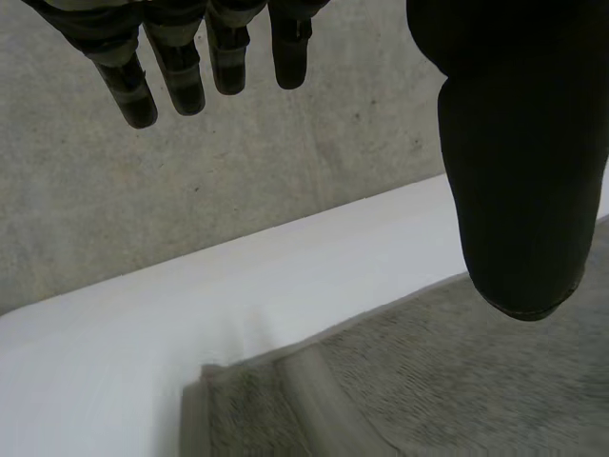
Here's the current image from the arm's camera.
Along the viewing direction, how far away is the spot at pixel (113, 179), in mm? ~571mm
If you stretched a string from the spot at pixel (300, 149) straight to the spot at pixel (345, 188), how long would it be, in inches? ~4.5in
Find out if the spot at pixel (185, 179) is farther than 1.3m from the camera no
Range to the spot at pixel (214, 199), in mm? ~625mm
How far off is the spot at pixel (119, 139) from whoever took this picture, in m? ~0.560m
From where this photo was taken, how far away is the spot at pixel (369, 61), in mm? ~654mm
